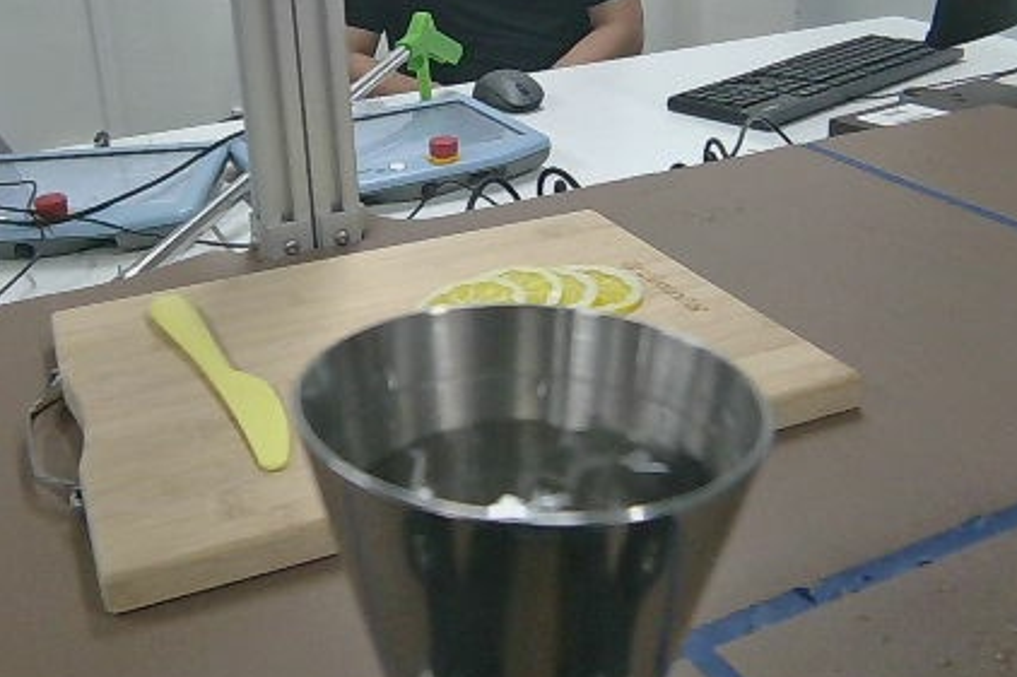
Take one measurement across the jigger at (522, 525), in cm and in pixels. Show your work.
Real span ≈ 3.7 cm
Endpoints: (333, 525), (733, 525)
Span in the image = 733 - 333 = 400 px
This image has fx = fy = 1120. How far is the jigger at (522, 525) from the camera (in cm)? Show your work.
Depth = focal length × real span / span in the image = 1120 × 3.7 / 400 = 10.4 cm
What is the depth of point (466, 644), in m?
0.102
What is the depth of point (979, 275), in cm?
62.7
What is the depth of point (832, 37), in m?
1.639
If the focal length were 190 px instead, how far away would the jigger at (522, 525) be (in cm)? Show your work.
Depth = focal length × real span / span in the image = 190 × 3.7 / 400 = 1.8 cm
